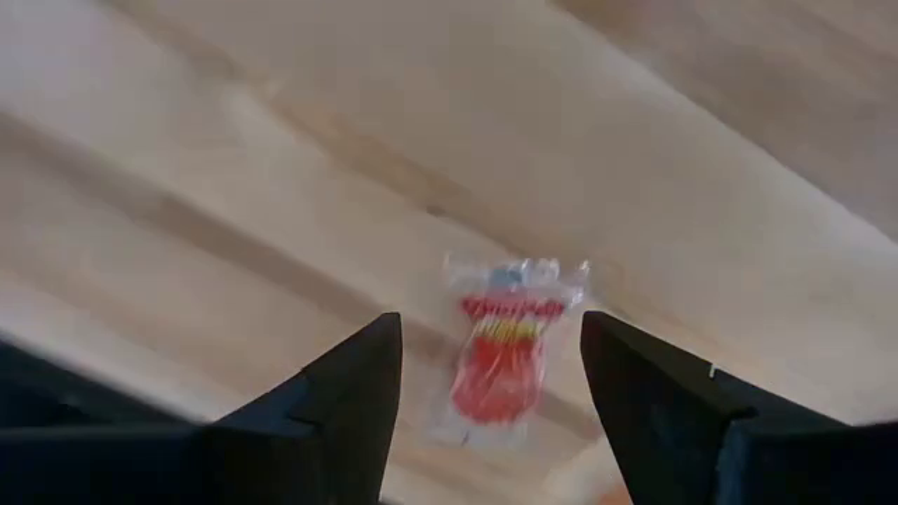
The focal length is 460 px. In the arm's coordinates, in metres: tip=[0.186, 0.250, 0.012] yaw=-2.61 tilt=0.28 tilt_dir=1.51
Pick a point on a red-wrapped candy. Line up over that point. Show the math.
Red-wrapped candy: pixel (500, 357)
Spot straight below the gripper: (506, 302)
Gap right in the image: about 0.000 m
Gap up in the image: about -0.020 m
Image right, in the arm's axes = (cos(yaw), sin(yaw)) = (cos(-2.61), sin(-2.61)) = (-0.862, -0.507)
Image up, in the arm's axes = (-sin(yaw), cos(yaw)) = (0.507, -0.862)
Move = gap right * image right + gap up * image up = 0.000 * (-0.862, -0.507) + (-0.020) * (0.507, -0.862) = (-0.010, 0.017) m
New position = tip + move = (0.186, 0.250) + (-0.010, 0.017) = (0.176, 0.267) m
Length of the move = sqrt((-0.010)^2 + 0.017^2) = 0.01972 m
Lined up before moving (within 0.02 m)? 0.01972 < 0.02, so yes
